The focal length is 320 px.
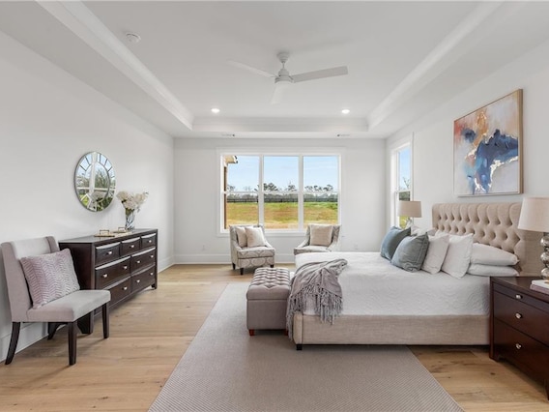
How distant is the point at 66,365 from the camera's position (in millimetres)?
2583

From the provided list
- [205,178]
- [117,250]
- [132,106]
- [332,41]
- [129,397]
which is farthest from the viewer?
[205,178]

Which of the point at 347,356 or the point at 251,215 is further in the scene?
the point at 251,215

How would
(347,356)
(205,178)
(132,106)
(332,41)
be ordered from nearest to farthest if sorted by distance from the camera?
(347,356) < (332,41) < (132,106) < (205,178)

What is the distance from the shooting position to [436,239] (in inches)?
117

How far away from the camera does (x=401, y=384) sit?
7.16 feet

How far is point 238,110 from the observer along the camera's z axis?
5426 mm

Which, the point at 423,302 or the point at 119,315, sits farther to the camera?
the point at 119,315

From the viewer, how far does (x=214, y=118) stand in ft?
19.5

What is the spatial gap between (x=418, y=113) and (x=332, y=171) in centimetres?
237

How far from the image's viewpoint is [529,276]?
8.40 ft

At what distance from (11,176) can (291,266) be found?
4533mm

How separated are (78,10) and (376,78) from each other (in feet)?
10.4

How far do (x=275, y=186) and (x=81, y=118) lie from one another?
12.8 feet

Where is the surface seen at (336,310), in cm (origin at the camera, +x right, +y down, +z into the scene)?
(53, 88, 265)

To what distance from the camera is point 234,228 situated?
236 inches

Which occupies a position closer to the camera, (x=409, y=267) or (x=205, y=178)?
(x=409, y=267)

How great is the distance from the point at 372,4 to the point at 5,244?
3.43 m

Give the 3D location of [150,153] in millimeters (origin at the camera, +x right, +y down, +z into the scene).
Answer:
(-2136, -910, 5568)

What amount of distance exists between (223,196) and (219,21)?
172 inches

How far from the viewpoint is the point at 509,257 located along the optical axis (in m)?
2.63

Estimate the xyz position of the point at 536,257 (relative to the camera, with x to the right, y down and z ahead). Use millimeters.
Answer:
(2230, 439, 2594)

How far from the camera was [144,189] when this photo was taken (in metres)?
5.29
